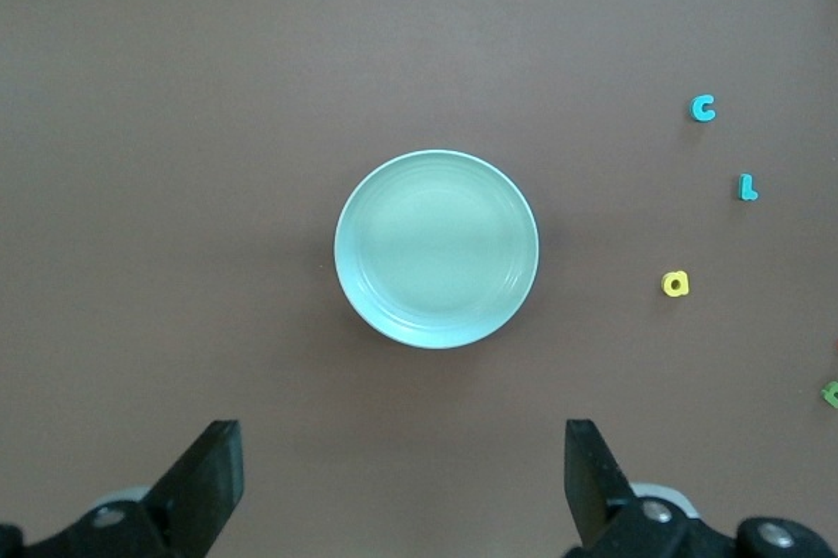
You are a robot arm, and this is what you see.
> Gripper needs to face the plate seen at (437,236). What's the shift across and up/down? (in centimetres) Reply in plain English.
Needs 0.7 cm to the right and 1.7 cm up to point at the plate seen at (437,236).
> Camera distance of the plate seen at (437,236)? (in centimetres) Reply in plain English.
54.7 cm.
